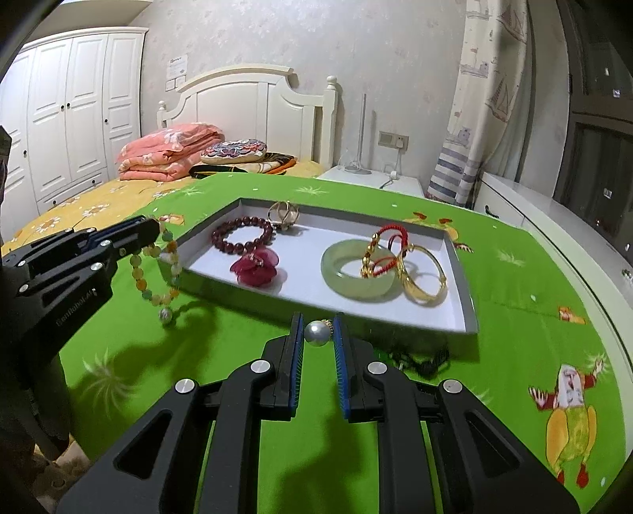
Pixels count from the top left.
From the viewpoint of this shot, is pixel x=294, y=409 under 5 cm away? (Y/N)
N
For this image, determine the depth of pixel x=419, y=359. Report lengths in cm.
16.5
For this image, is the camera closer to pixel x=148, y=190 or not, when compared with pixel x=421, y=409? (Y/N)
N
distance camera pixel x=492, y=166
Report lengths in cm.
72.7
